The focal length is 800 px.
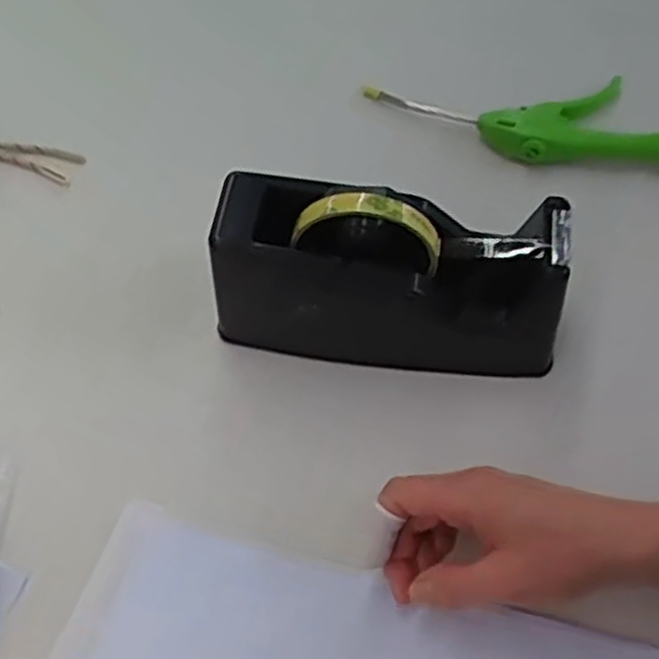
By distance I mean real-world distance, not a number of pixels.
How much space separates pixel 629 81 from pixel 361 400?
0.303 meters

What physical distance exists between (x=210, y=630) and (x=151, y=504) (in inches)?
3.03

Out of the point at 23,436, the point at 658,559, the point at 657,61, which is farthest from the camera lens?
the point at 657,61

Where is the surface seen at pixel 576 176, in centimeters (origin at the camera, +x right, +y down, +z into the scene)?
(16.6, -10.3, 54.4)

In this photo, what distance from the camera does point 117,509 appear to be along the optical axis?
453 millimetres

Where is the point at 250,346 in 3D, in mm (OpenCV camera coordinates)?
(-49, 10, 497)

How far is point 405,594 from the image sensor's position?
403 millimetres

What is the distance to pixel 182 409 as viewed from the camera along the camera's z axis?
1.564ft

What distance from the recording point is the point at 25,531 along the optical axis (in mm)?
444

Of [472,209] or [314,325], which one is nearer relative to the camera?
[314,325]

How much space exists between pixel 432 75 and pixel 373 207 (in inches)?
6.76

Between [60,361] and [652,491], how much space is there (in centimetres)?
37.9

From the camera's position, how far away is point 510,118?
56.7 cm

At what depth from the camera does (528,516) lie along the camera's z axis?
36.8 centimetres

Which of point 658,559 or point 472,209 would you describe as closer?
point 658,559

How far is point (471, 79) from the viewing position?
0.542 meters

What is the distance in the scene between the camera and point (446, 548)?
417mm

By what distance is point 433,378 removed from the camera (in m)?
0.488

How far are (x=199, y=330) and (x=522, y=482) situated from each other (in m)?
0.214

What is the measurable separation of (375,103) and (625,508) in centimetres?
35.2

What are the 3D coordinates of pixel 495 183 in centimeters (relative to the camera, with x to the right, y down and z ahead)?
(11.4, -10.0, 55.2)

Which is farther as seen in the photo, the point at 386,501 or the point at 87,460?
the point at 87,460

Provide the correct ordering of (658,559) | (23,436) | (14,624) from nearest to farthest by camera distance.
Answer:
1. (658,559)
2. (14,624)
3. (23,436)
